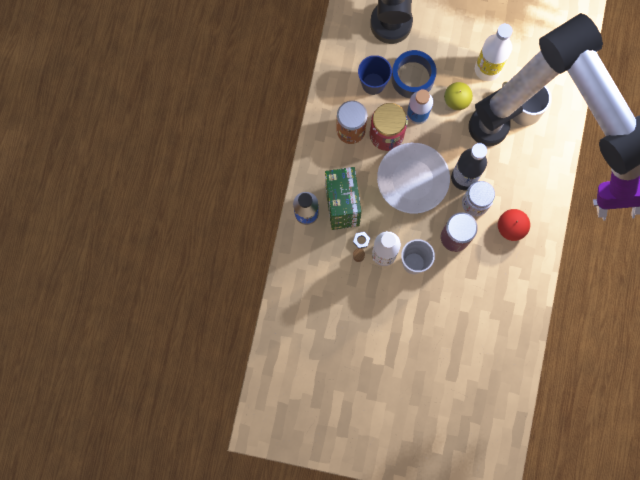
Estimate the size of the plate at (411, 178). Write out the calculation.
Real size: about 16.1 cm
Opposite edges: (377, 178), (449, 178)
Size in the image = 449 - 377 = 72 px
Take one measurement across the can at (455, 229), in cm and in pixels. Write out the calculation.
Real size: about 6.5 cm
Opposite edges: (446, 223), (471, 240)
Size in the image = sqrt((471 - 446)^2 + (240 - 223)^2) = 30 px
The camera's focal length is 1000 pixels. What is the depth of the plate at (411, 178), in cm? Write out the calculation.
Distance = focal length * real size / size in the image = 1000 * 16.1 / 72 = 223.6 cm
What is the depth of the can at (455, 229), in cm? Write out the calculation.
Distance = focal length * real size / size in the image = 1000 * 6.5 / 30 = 216.7 cm
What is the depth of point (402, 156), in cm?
224.8
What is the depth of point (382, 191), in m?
2.222
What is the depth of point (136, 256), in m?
3.074
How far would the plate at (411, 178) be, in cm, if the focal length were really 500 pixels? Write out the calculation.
Distance = focal length * real size / size in the image = 500 * 16.1 / 72 = 111.8 cm
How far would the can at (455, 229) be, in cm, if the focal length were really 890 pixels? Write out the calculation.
Distance = focal length * real size / size in the image = 890 * 6.5 / 30 = 192.8 cm
